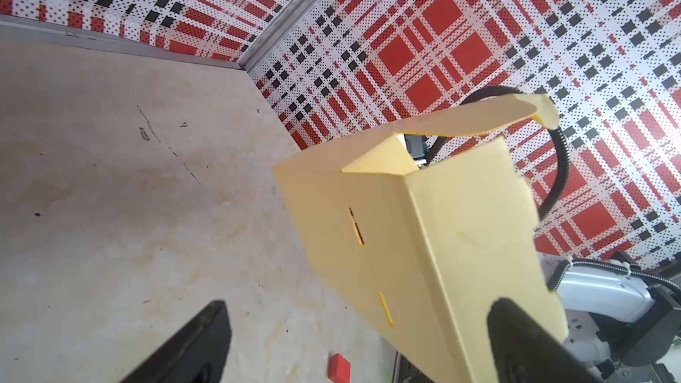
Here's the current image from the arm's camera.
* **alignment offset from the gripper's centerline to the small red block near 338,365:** 1.2 in to the left, then 15.2 in down
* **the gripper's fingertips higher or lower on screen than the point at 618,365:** higher
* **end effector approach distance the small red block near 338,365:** 7.7 in
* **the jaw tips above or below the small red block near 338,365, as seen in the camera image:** above
